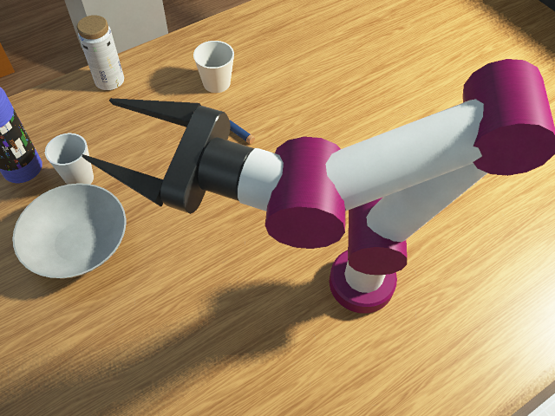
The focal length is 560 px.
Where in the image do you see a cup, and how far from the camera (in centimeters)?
(68, 153), 106.4 centimeters

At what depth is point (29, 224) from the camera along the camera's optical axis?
0.996 m

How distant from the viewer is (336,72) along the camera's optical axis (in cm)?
126.2

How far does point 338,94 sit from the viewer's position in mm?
1224

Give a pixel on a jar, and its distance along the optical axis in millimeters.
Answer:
(101, 52), 1128 millimeters

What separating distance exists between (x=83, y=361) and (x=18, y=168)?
0.395 m

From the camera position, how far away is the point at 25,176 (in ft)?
3.520

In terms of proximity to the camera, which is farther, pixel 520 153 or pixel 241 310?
pixel 241 310

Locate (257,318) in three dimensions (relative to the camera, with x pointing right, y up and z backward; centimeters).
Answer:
(-3.4, -18.4, -93.8)

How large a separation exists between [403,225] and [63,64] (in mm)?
2152

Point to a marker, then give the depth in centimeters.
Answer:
[241, 133], 113.9 centimeters

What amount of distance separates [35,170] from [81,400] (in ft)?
1.511

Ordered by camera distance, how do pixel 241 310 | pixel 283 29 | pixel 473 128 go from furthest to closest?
pixel 283 29, pixel 241 310, pixel 473 128

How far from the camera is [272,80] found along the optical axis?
124.6 centimetres

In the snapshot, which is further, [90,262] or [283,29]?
[283,29]

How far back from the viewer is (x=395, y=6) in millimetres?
1393

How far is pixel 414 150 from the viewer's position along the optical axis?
585 millimetres

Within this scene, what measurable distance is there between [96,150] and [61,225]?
0.183 metres

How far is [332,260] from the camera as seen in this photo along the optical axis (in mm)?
1000

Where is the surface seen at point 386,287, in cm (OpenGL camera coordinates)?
(18.0, -13.2, -93.5)
